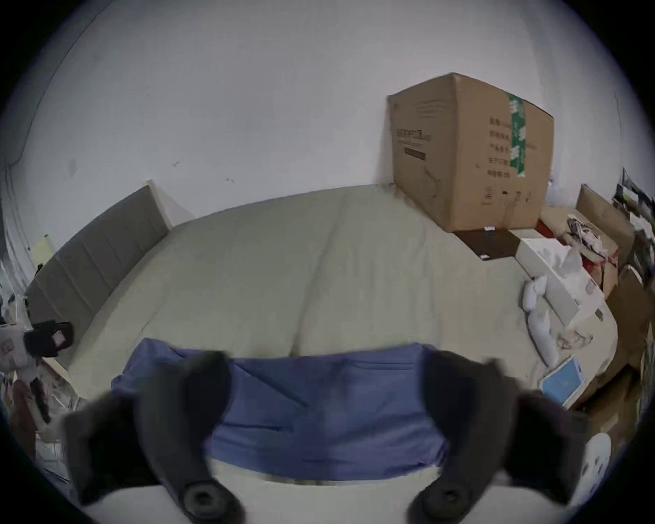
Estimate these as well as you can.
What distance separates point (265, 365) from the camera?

I'd say 29.7 centimetres.

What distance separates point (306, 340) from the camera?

I'd say 34.0 centimetres.

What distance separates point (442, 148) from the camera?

I'd say 49.5 centimetres.

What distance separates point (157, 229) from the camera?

I'd say 97.8 centimetres.

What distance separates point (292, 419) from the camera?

I'd say 21.8 centimetres.

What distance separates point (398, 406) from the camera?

I'd say 21.7 centimetres.

